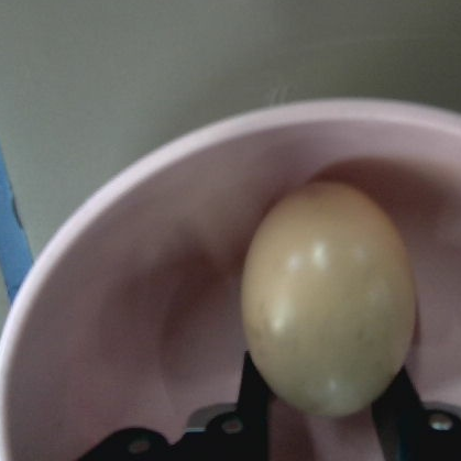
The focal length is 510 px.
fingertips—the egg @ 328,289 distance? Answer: 0.064 meters in a straight line.
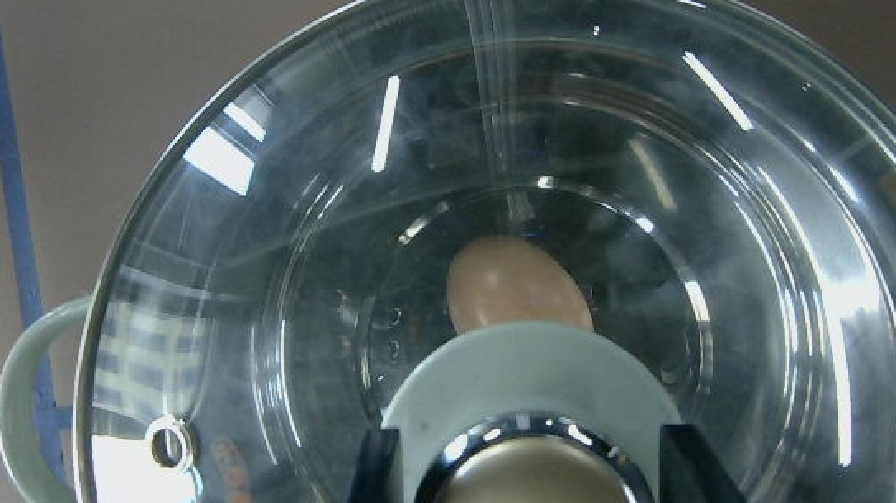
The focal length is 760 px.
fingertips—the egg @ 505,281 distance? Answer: 0.098 meters in a straight line.
